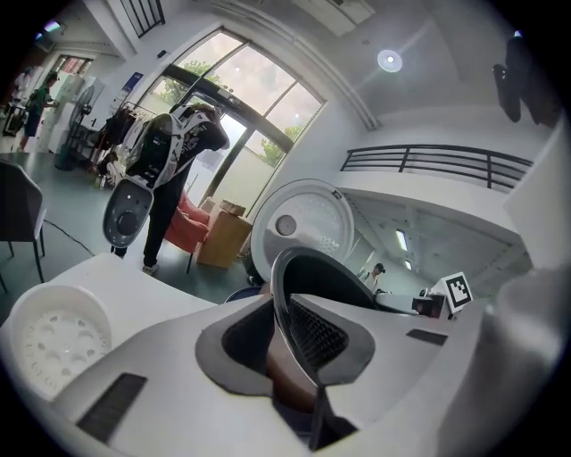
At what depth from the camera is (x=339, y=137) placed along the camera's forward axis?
2.94 meters

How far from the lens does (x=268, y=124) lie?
2.47 metres

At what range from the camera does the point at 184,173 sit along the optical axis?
822mm

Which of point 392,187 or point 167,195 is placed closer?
point 167,195

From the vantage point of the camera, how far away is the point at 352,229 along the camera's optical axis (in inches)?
12.95

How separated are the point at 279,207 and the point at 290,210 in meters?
0.03

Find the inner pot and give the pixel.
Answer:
[308, 271]

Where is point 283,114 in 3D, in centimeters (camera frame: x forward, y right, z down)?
(253.1, 4.7, -260.0)

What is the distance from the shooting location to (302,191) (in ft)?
0.89

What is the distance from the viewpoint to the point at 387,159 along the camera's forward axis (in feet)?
7.09

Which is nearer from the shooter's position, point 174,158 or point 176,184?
point 174,158

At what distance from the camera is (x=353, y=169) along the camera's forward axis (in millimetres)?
2865

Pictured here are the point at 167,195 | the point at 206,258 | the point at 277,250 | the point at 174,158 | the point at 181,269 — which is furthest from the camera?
the point at 206,258

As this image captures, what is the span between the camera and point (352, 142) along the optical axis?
10.174 ft

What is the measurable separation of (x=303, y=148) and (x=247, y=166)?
4.306ft

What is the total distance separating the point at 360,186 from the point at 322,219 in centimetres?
255.7

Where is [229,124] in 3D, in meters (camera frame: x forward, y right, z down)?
(2.234, -1.039, -2.115)

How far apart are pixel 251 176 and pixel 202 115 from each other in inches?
83.66
